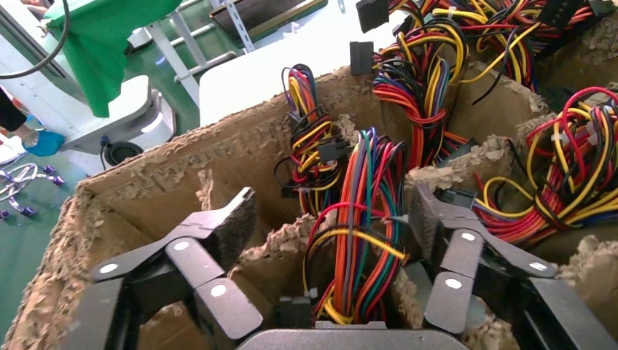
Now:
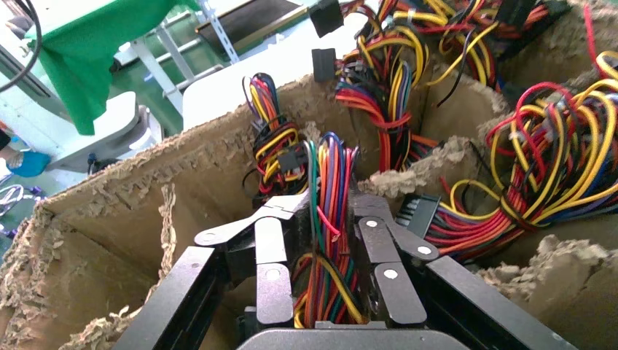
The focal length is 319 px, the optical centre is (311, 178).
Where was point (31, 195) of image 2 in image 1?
[45, 174]
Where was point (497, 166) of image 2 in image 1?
[532, 165]
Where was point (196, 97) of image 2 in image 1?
[214, 84]
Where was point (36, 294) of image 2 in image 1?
[82, 269]
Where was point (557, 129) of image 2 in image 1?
[602, 132]
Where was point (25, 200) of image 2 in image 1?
[39, 178]
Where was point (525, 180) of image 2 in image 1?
[564, 181]
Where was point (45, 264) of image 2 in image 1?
[88, 241]
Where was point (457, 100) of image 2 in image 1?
[491, 99]
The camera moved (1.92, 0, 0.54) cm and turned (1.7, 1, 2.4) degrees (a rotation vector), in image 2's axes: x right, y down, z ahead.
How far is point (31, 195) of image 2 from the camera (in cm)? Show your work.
Match in image 1: (45, 174)
Lens distortion: small
Corrected for the turn = (45, 174) rotated by (-1.7, -1, -2.4) degrees = (36, 195)
Shift in x = 36 - 31 = 5 px, too small to triangulate
Estimated depth: about 178.4 cm
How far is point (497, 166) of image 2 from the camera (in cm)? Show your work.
Match in image 1: (532, 165)
Lens distortion: small
Corrected for the turn = (532, 165) rotated by (-1.7, -1, -2.4) degrees = (523, 166)
Shift in x = 523 - 497 = 26 px
Pixels from centre = 523 - 311 = 212 px
Depth = (focal length * move right - pixels from centre * move ahead) / shift = (319 * 1.92 - 212 * 0.54) / 26 = (612.48 - 114.48) / 26 = 498 / 26 = 19.2 cm
